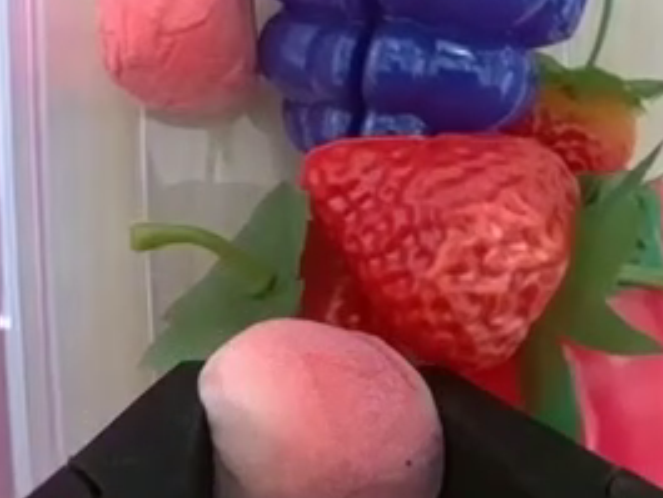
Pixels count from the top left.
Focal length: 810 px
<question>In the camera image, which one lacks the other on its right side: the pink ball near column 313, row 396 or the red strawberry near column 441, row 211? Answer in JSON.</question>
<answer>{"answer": "the red strawberry"}</answer>
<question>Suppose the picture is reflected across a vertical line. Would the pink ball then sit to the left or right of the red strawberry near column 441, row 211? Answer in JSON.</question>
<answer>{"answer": "right"}</answer>
